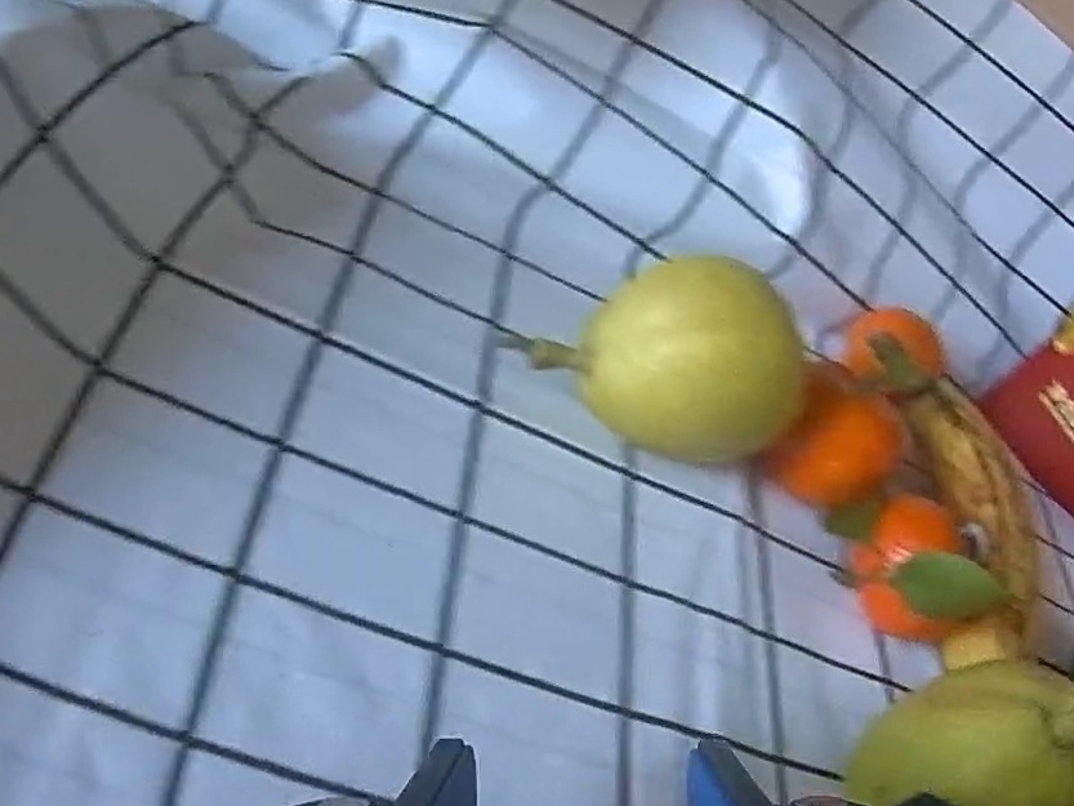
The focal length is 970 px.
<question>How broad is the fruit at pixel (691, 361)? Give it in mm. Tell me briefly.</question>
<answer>roughly 62 millimeters</answer>
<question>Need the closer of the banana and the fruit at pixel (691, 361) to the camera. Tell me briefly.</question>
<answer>The fruit, I think.</answer>
